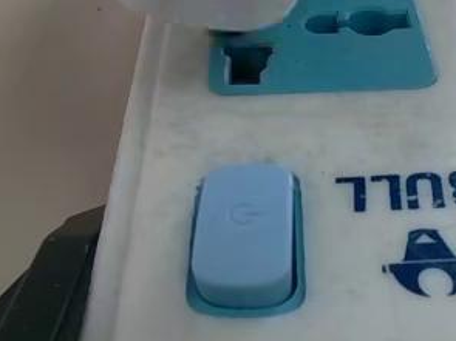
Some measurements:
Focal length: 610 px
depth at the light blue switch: 3 inches
